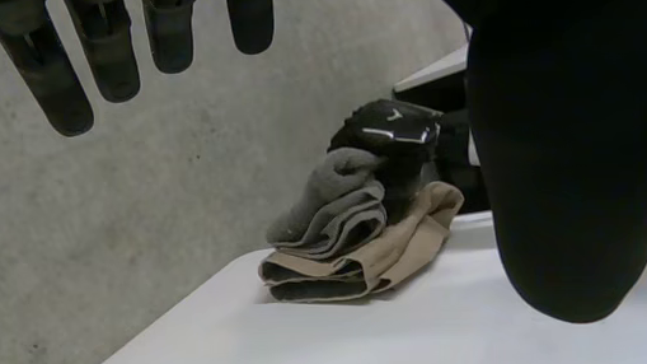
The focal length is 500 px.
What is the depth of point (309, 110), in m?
1.28
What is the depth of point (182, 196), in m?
0.91
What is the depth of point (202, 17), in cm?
100.6
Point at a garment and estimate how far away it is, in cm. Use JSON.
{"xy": [409, 243], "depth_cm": 57.9}
